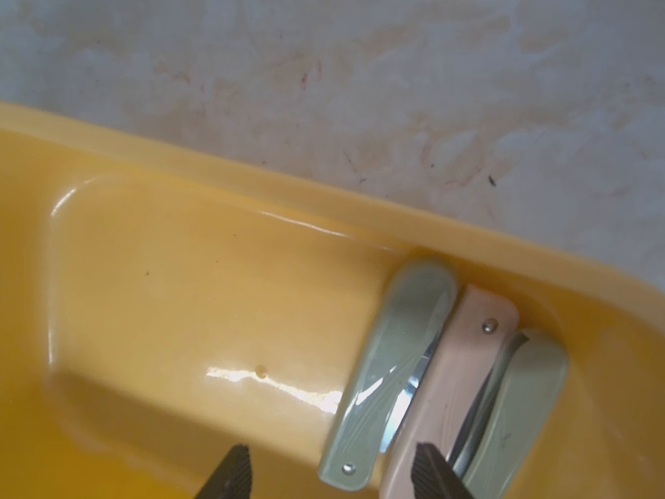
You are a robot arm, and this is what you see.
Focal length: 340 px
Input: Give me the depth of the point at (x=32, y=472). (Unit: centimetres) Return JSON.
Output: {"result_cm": 13.8}
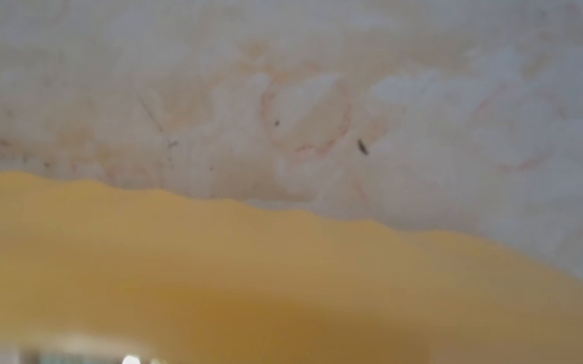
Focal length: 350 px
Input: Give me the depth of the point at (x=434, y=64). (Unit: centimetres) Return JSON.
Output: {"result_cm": 8.4}
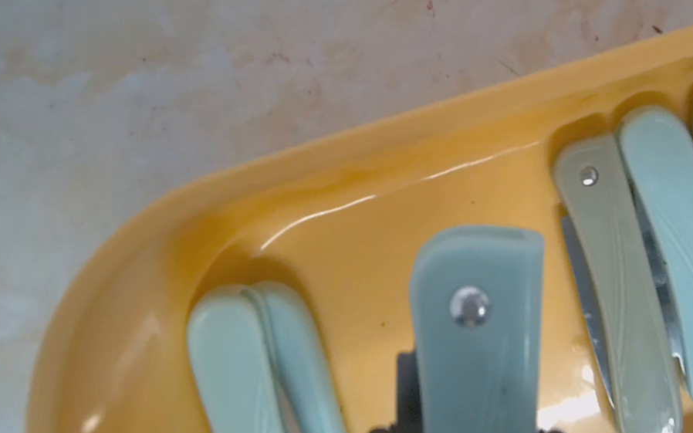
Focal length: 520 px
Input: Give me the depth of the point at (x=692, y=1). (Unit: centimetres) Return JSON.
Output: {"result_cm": 14.0}
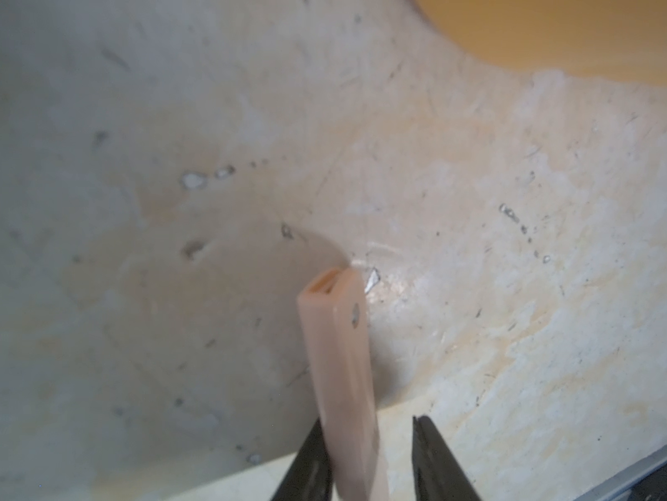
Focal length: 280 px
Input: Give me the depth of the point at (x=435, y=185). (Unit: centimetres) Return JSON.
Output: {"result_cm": 7.5}
